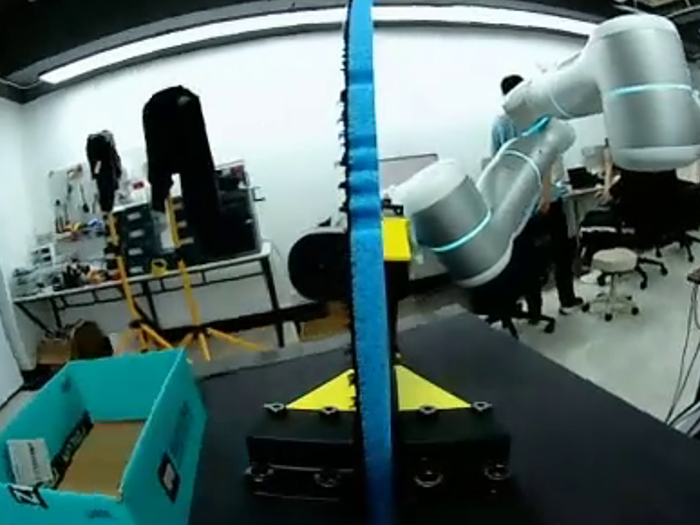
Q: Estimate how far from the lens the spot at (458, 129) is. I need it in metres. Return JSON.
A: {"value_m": 3.27}
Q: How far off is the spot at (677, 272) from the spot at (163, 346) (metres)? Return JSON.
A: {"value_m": 4.26}
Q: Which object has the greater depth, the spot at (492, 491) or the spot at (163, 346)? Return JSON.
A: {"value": "spot at (163, 346)"}
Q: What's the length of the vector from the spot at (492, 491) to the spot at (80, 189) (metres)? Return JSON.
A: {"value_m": 3.66}
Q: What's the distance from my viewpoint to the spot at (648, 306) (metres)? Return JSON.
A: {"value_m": 2.14}
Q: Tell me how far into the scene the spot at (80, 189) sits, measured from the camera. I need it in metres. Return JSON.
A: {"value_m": 2.73}
